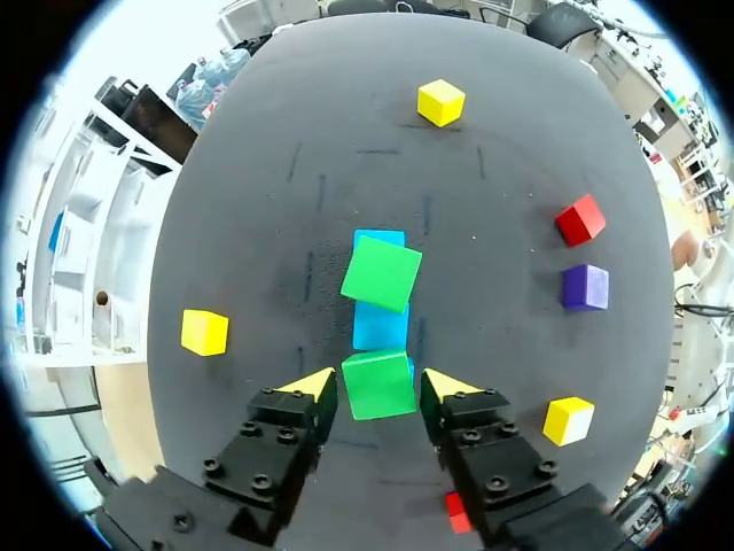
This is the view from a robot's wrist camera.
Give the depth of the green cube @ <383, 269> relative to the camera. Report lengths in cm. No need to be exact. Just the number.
11
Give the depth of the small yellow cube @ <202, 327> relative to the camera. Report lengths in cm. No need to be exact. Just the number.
14
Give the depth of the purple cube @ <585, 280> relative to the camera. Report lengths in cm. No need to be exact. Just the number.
13
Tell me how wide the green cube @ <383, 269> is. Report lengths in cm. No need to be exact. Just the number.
3
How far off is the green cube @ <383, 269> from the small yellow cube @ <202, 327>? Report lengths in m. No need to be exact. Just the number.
0.14
